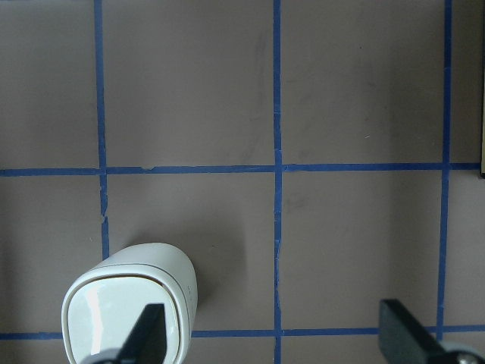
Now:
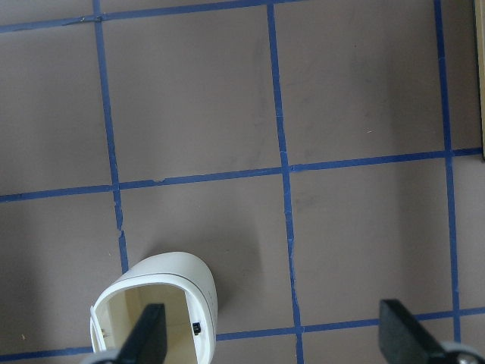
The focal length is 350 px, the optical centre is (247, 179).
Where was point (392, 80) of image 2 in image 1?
[396, 86]
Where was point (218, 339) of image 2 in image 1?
[194, 336]
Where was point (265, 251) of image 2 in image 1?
[251, 250]
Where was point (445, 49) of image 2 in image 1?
[452, 59]
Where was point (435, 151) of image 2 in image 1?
[432, 162]
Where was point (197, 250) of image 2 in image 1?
[181, 243]
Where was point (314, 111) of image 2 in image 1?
[313, 111]
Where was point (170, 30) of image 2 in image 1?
[172, 14]
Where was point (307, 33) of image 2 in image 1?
[312, 30]
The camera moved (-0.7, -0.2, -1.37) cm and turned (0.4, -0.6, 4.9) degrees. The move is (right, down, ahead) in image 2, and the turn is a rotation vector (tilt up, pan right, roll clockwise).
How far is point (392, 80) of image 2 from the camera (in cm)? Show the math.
Match in image 1: (396, 86)
Lens distortion: small
Corrected for the turn = (396, 86) rotated by (-0.4, 0.6, -4.9) degrees = (392, 76)
Disparity in y = 76 - 80 = -4 px, too small to triangulate
Depth by eye ~ 49.1 cm
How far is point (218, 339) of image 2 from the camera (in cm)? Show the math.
Match in image 1: (194, 336)
Lens distortion: small
Corrected for the turn = (194, 336) rotated by (-0.4, 0.6, -4.9) degrees = (211, 343)
Disparity in x = 211 - 218 = -7 px, too small to triangulate
Depth by eye ~ 51.3 cm
